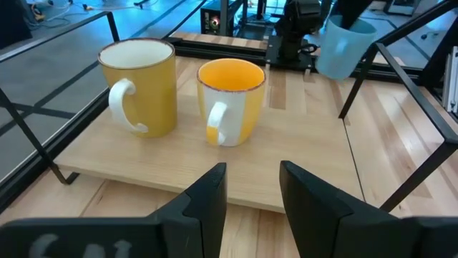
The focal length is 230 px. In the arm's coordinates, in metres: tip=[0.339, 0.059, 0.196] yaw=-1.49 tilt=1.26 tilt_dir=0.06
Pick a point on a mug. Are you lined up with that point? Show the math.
Mug: at (340, 46)
Going straight down, the gripper lands: below the picture
Gap right in the picture ≈ 0.194 m
Gap up in the picture ≈ 0.361 m
Picture right, in the arm's axes = (cos(yaw), sin(yaw)) = (cos(-1.49), sin(-1.49)) = (0.081, -0.997)
Picture up, in the arm's axes = (-sin(yaw), cos(yaw)) = (0.997, 0.081)
Move = gap right × picture right + gap up × picture up = 0.194 × (0.081, -0.997) + 0.361 × (0.997, 0.081) = (0.376, -0.164) m
New position = tip + move = (0.339, 0.059) + (0.376, -0.164) = (0.715, -0.105) m
Distance to move = √(0.376² + (-0.164)²) = 0.410 m
Lined up (within 0.02 m)? 0.410 ≥ 0.02, so no
